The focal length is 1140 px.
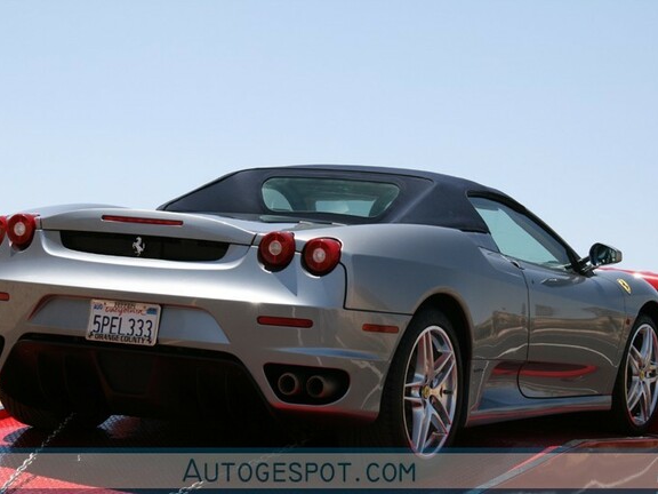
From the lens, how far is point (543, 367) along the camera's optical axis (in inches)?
220

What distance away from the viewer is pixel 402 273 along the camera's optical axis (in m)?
4.36

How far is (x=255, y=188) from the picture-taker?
554cm

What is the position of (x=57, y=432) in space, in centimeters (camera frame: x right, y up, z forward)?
(-118, -81, 493)

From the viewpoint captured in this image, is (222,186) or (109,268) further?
(222,186)

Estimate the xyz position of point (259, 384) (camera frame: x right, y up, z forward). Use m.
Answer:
(-0.25, -0.50, 4.15)

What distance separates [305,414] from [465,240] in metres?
1.22

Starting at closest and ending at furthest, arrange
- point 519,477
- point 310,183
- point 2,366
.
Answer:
point 519,477
point 2,366
point 310,183

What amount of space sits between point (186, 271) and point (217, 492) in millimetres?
831

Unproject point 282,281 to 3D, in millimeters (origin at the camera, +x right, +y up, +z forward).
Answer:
(-168, -126, 4128)

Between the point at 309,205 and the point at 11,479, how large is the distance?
6.61ft

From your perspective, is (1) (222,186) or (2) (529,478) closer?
(2) (529,478)

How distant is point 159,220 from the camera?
14.3 feet

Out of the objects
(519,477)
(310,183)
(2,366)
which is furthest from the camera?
(310,183)

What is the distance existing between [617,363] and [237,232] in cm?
290

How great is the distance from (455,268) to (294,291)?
0.90 m

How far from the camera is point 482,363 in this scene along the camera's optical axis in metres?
4.93

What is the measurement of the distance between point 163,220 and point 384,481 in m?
1.29

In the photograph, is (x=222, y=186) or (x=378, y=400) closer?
(x=378, y=400)

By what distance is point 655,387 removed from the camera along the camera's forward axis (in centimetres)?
678

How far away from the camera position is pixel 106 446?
4643mm

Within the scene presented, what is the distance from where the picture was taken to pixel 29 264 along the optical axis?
179 inches

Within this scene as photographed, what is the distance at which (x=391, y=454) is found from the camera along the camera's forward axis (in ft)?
14.1
